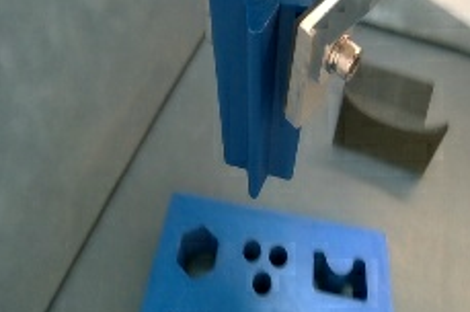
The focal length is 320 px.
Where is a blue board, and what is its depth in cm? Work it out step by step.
Location: (308, 300)
Opposite edges: (148, 292), (388, 292)
Apparent size = 388 − 148 = 240 px
True size ≈ 22.7 cm
Distance from the camera = focal length × true size / apparent size = 320 × 22.7 / 240 = 30.3 cm
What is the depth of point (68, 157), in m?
0.380
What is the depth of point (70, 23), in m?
0.405
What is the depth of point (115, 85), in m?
0.436
